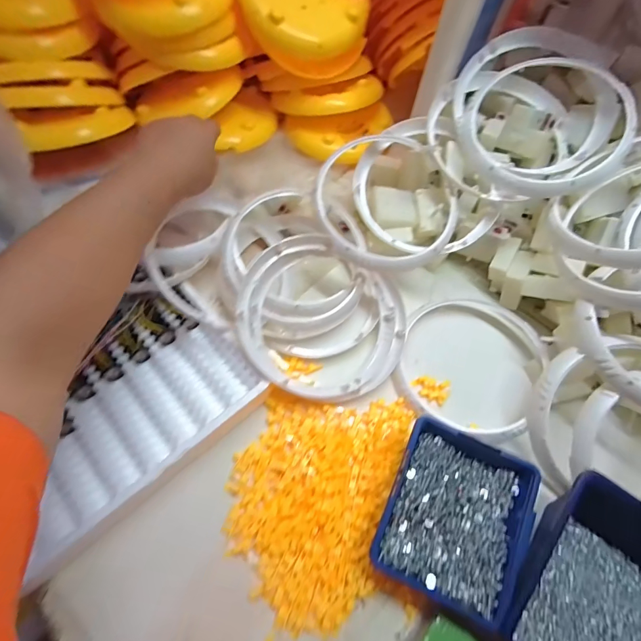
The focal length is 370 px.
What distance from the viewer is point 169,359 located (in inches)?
16.22

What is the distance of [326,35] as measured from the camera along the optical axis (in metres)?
0.48

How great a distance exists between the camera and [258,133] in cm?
58.3

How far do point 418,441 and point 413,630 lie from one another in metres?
0.16

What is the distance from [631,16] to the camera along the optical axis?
1.540ft

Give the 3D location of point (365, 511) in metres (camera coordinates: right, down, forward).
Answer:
(0.044, 0.186, 0.357)

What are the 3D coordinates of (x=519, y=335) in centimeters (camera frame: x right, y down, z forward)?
(24.9, 1.8, 45.9)

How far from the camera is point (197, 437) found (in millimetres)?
365

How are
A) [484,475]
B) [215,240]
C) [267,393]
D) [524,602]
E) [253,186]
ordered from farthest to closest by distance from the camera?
1. [253,186]
2. [215,240]
3. [267,393]
4. [484,475]
5. [524,602]

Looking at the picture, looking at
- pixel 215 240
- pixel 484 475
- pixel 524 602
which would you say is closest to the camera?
pixel 524 602

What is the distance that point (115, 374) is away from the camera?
1.330 feet

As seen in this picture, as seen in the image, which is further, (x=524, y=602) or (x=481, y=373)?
(x=481, y=373)

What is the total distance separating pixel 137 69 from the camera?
52.8 centimetres

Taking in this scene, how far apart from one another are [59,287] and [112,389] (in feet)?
0.61

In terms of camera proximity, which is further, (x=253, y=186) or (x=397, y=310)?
(x=253, y=186)

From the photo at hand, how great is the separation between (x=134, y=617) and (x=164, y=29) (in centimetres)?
66.8

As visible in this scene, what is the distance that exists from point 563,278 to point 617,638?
1.093 feet

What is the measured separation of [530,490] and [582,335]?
16.6 cm

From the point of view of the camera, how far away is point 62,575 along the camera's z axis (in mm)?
321

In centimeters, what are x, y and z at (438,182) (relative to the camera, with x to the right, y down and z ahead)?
(16.5, -19.4, 51.3)

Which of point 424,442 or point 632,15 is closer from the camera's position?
point 424,442

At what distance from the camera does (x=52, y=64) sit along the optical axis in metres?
0.50

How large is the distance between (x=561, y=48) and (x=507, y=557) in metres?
0.60
